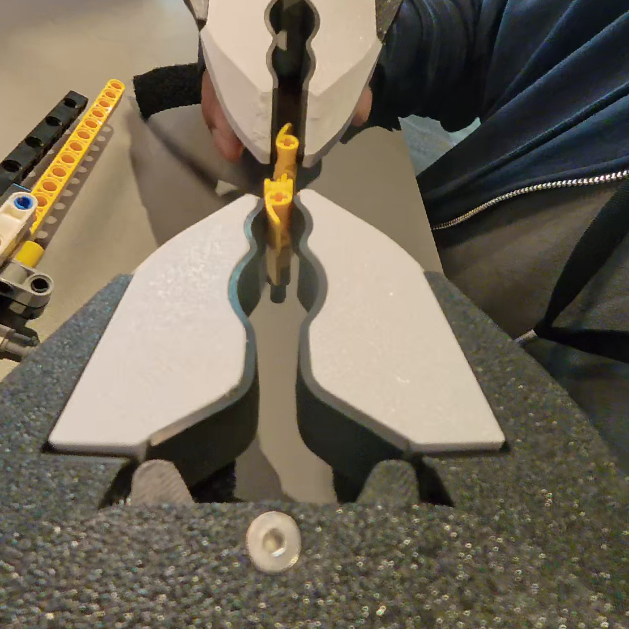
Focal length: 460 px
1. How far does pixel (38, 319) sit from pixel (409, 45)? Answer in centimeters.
31.2cm or so.
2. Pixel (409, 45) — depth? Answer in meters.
About 0.318m from the camera.
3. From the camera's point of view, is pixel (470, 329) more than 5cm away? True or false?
true
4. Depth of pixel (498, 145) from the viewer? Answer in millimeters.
Its depth is about 320mm.
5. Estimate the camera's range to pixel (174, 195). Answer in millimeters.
About 209mm.
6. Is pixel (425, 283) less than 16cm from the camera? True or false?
true
